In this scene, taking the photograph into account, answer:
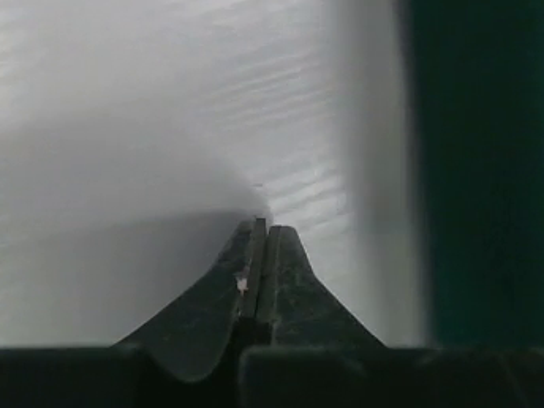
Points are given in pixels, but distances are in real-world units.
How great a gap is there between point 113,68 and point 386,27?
0.07 meters

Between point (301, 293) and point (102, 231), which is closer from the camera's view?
point (301, 293)

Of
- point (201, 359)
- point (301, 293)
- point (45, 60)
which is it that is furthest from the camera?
point (45, 60)

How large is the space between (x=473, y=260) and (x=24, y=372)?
5.92 inches

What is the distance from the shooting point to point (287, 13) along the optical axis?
0.14m

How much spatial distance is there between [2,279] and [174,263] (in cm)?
3.8

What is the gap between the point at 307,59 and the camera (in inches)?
5.64

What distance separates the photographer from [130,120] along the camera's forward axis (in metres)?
0.14

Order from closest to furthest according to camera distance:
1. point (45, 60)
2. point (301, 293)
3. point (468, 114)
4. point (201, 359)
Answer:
1. point (201, 359)
2. point (301, 293)
3. point (45, 60)
4. point (468, 114)

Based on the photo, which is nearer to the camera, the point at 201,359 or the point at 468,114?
the point at 201,359

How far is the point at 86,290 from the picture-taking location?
0.14m

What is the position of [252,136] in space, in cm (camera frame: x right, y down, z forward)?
(-0.5, -1.6, 14.5)

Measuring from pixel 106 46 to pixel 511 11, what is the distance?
9.6cm

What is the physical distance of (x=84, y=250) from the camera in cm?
14.0

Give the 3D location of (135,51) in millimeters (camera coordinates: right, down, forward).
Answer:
(-30, -33, 131)

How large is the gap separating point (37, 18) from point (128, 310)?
69 millimetres

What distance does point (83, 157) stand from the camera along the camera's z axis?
0.441ft

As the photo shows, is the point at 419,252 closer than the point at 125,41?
No

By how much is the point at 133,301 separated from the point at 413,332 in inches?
3.12

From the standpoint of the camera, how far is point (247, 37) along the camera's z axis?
0.14 metres

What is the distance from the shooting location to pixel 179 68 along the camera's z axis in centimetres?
13.5

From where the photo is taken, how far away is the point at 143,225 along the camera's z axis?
0.14 meters

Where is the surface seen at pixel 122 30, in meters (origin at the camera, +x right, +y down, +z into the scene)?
(-0.032, -0.037, 0.129)
